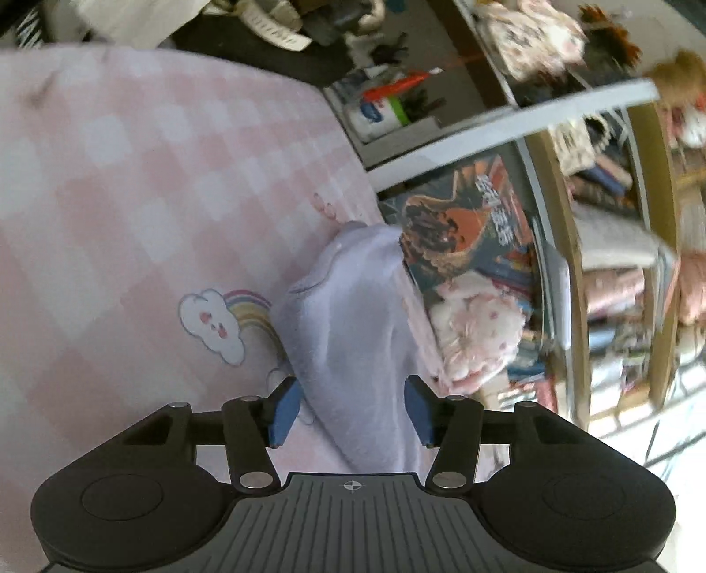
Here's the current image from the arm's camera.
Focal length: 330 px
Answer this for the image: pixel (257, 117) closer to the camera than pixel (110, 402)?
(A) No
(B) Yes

A

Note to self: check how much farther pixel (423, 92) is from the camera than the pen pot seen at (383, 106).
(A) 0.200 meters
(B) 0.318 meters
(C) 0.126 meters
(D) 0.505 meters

C

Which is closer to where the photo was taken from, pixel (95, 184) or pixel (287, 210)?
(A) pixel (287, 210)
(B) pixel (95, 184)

B

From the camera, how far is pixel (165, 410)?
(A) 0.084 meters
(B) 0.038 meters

A

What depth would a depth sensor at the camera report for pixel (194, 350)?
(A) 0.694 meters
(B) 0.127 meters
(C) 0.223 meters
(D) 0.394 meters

B

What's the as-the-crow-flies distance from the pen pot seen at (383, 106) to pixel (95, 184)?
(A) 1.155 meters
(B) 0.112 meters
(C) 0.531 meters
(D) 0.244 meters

C

